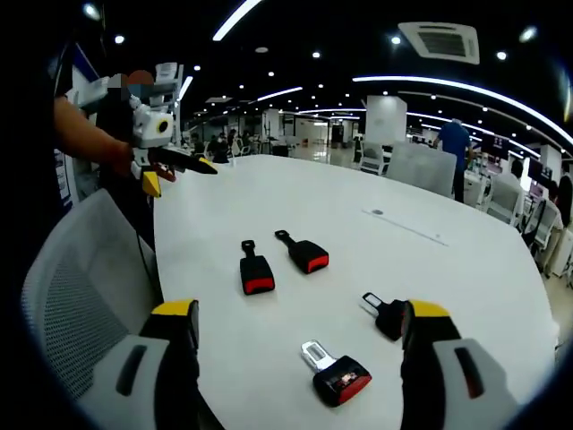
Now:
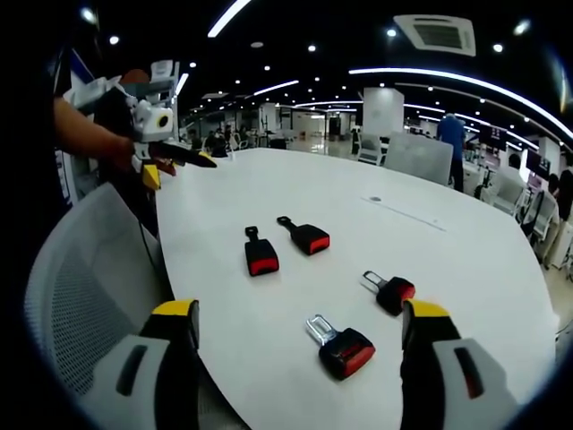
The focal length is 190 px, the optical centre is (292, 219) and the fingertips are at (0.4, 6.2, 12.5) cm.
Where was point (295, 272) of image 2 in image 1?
[291, 292]
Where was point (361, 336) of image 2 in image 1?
[357, 365]
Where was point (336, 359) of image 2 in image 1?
[330, 387]
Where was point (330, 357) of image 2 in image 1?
[325, 385]
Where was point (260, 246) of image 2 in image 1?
[256, 263]
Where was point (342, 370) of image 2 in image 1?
[336, 397]
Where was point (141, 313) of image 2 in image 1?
[135, 322]
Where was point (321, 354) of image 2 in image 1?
[316, 381]
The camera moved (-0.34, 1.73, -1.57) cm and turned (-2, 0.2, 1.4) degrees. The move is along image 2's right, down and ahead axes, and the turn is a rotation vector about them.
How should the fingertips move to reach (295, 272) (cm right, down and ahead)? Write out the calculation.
Match in image 1: (291, 292)
Lens distortion: too large to triangulate
Depth by eye ≈ 29.8 cm
Right of the camera ≈ 0.4 cm
Down from the camera ≈ 8.5 cm
From the fingertips = (right, down, depth) - fingertips = (0.4, 8.5, 29.8) - (0.4, 6.2, 12.5) = (0.0, 2.3, 17.3) cm
Between the fingers? no
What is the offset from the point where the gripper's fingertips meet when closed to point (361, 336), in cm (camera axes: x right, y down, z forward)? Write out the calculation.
Match in image 1: (357, 365)
Lens distortion: too large to triangulate
Depth by eye ≈ 16.6 cm
Right of the camera ≈ 7.4 cm
Down from the camera ≈ 12.5 cm
From the fingertips = (right, down, depth) - fingertips = (7.4, 12.5, 16.6) - (0.4, 6.2, 12.5) = (7.0, 6.3, 4.1) cm
Between the fingers? no
